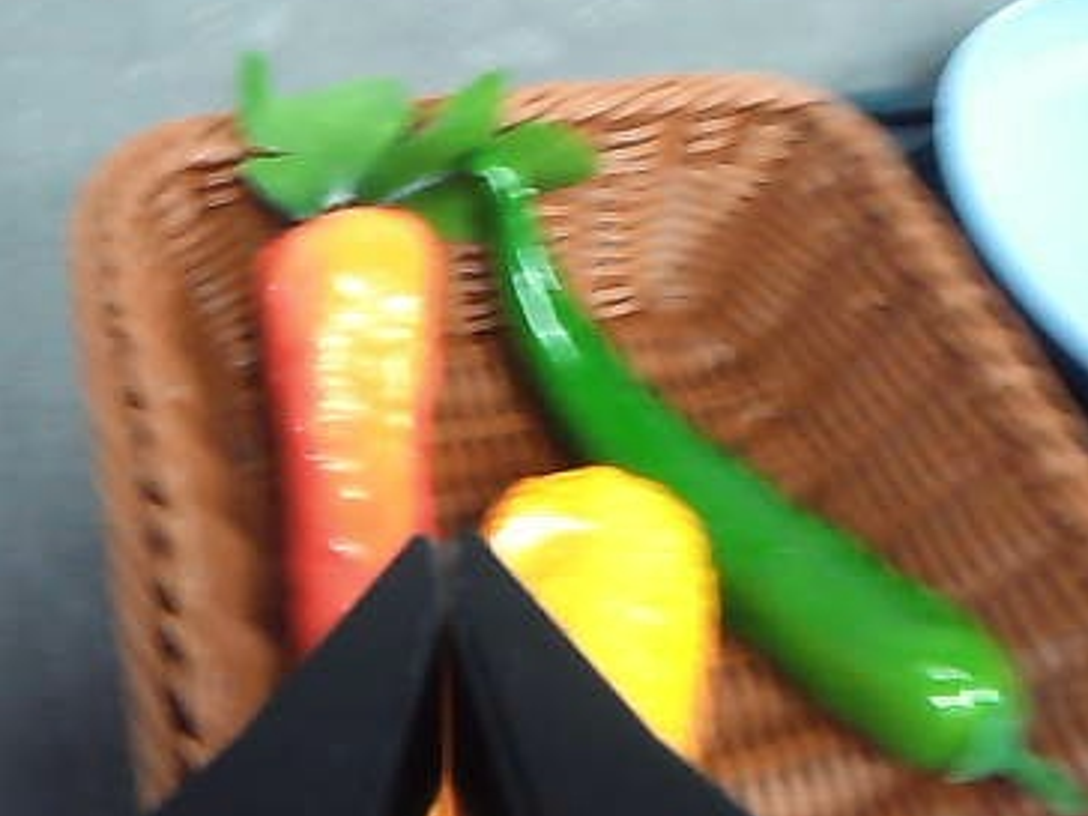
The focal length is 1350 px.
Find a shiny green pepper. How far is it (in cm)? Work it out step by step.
Pixel: (892, 659)
Edge pixels: (498, 276), (1028, 790)
Apparent size = √((1028 - 498)² + (790 - 276)²) = 738 px
Actual size ≈ 15.0 cm
Depth = focal length × actual size / apparent size = 1350 × 15.0 / 738 = 27.4 cm
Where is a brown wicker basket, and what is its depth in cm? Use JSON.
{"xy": [760, 249], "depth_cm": 35.4}
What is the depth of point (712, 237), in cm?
35.9
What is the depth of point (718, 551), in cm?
29.3
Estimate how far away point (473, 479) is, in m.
0.319
